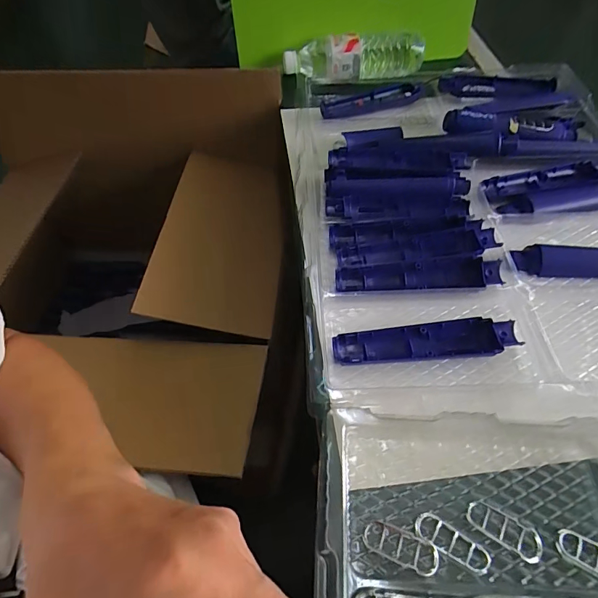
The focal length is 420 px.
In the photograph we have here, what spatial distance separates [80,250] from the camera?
1.002 metres

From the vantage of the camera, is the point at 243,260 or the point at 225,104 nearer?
the point at 225,104

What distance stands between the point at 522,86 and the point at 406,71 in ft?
0.623

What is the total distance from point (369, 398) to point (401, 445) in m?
0.046

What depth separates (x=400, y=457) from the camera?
0.339m

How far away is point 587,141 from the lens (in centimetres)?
56.8

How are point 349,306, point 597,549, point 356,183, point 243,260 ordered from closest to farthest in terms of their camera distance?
1. point 597,549
2. point 349,306
3. point 356,183
4. point 243,260

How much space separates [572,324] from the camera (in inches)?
16.07

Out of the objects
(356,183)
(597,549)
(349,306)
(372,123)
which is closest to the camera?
(597,549)

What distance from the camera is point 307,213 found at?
490 mm

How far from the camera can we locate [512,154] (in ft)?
1.757

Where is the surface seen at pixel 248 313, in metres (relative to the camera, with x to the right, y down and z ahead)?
(-0.128, 0.036, 1.068)

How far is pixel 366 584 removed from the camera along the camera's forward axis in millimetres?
273

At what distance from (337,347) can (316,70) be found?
0.522 metres

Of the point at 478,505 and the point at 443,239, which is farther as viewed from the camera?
the point at 443,239

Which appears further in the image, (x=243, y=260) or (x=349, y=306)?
(x=243, y=260)

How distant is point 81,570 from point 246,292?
87.7 cm

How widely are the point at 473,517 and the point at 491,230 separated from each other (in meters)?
0.291

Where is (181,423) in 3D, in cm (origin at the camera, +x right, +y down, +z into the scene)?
(-14.6, 15.5, 52.1)

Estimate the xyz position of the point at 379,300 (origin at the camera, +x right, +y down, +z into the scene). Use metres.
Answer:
(0.082, 0.002, 0.429)

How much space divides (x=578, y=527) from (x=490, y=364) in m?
0.137

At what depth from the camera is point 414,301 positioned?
0.427 m

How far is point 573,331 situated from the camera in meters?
0.403
